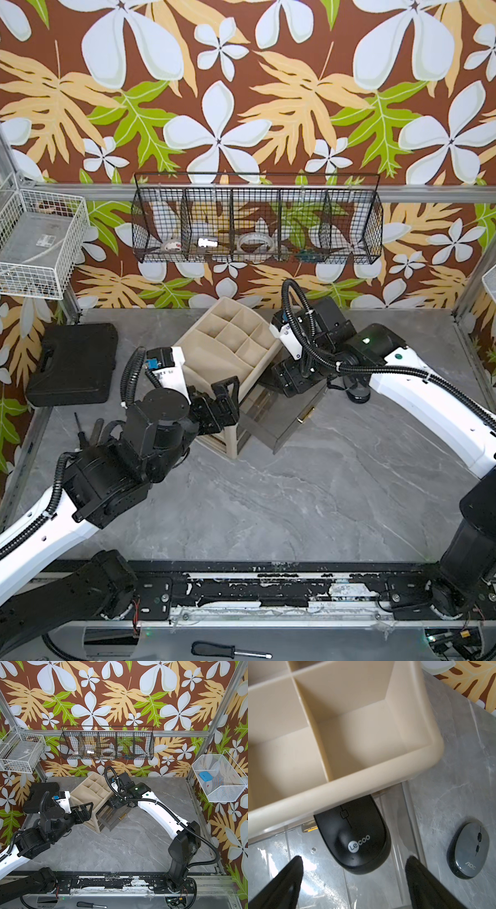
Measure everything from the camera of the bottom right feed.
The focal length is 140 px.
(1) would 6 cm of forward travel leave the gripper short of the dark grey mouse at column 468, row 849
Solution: Yep.
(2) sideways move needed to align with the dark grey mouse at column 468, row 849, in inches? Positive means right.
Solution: +9
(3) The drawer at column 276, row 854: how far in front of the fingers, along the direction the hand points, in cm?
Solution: 15
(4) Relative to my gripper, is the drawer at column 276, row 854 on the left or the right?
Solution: left
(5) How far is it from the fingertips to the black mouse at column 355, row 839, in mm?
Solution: 25
